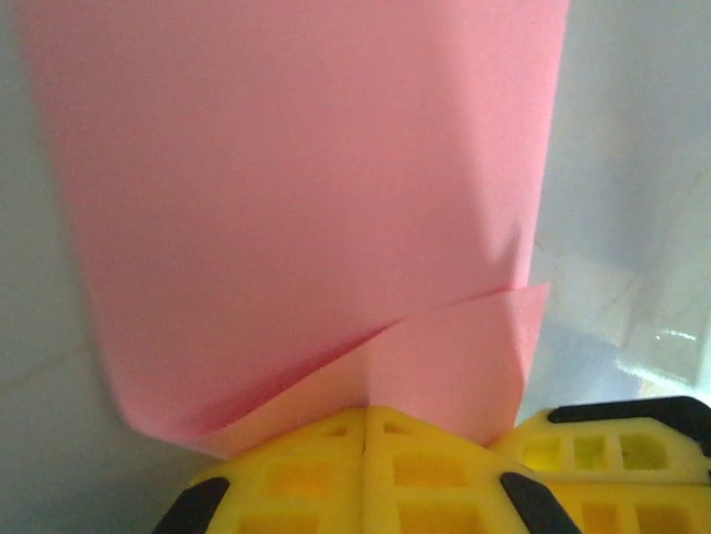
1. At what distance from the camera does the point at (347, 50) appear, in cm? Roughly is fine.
7 cm or so.
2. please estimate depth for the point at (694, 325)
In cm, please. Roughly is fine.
Depth: 25 cm.
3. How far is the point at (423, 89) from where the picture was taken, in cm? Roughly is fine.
Estimated at 8 cm.
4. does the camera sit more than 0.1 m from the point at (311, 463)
no
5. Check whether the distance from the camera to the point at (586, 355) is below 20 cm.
yes
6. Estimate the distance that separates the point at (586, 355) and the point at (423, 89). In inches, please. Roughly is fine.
Around 5 in.
